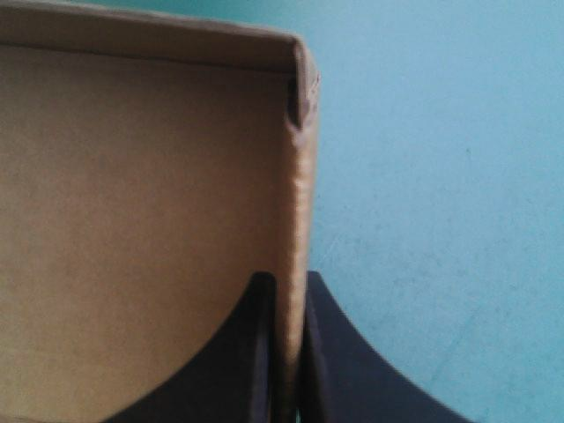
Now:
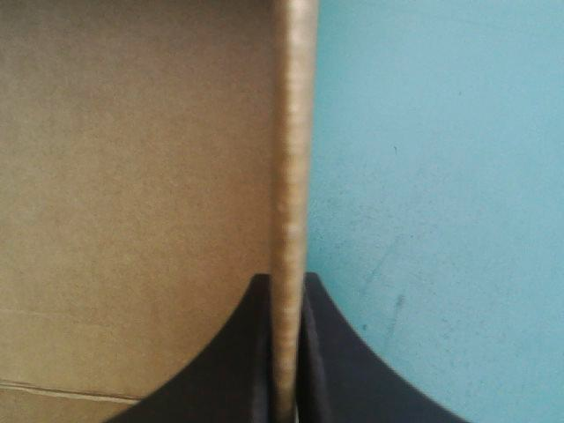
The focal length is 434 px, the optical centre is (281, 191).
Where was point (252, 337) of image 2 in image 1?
on the gripper
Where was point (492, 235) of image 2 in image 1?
out of view
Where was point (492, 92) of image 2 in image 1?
out of view
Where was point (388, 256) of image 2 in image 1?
[456, 315]
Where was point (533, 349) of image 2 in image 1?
out of view
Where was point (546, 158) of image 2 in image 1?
out of view
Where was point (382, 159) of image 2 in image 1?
[446, 139]
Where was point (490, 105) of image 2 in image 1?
out of view
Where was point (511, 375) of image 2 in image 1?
out of view
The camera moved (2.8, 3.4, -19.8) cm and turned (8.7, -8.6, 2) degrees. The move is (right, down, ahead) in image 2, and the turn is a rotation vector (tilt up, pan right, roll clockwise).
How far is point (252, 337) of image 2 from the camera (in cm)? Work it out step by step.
Same point in image 1: it moves with the camera, so can't triangulate
Estimated depth ~ 8.5 cm
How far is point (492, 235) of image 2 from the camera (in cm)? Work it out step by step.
Same point in image 1: out of view, so can't triangulate
Estimated depth ~ 39.0 cm
